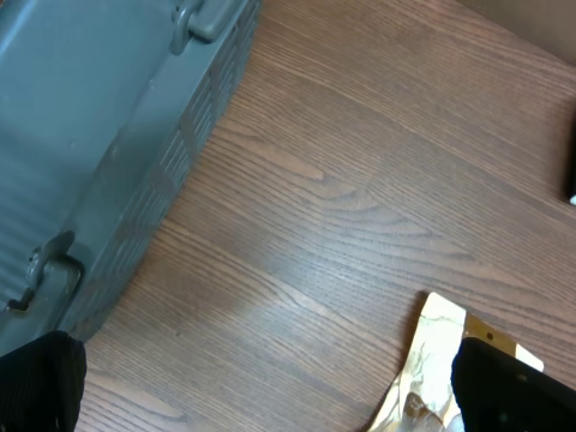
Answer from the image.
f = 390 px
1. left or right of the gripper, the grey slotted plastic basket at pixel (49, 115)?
left
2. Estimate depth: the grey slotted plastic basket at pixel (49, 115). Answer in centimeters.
39.8
